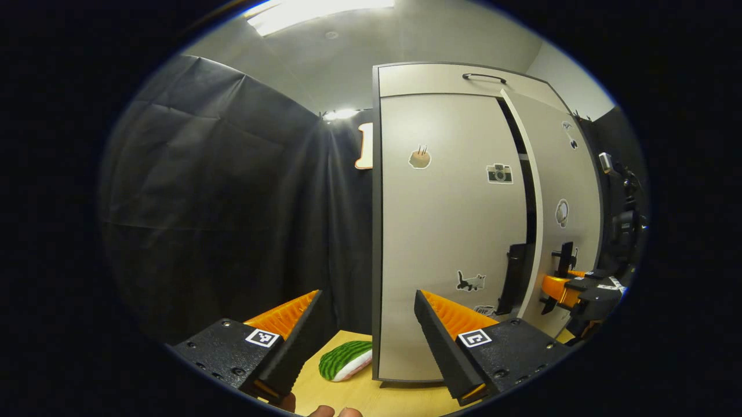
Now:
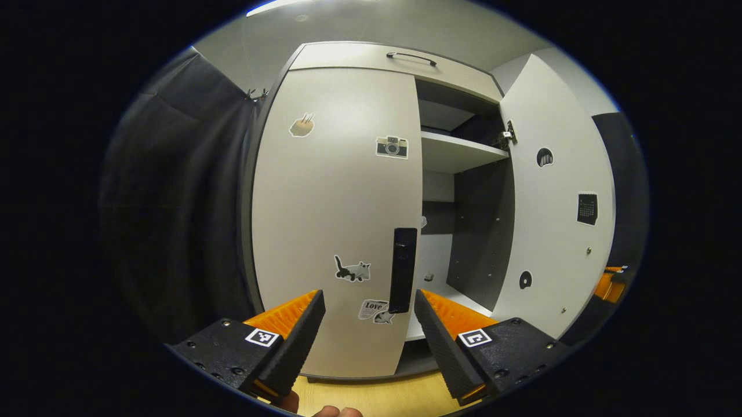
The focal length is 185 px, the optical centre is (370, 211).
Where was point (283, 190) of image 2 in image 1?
[413, 217]
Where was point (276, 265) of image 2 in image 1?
[405, 282]
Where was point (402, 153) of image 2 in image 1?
[508, 178]
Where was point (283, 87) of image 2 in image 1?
[384, 116]
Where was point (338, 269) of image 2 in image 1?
[459, 281]
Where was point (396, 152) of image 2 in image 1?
[503, 178]
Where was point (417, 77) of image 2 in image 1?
[498, 99]
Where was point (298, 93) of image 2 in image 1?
[401, 123]
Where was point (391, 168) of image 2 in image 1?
[501, 193]
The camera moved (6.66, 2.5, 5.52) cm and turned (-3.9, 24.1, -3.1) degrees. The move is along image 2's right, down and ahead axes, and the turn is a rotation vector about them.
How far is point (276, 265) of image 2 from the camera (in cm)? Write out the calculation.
In image 1: (405, 282)
Lens distortion: too large to triangulate
Depth ≈ 24.0 cm
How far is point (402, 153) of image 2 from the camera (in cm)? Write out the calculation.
In image 1: (508, 178)
Lens distortion: too large to triangulate
Depth ≈ 26.3 cm
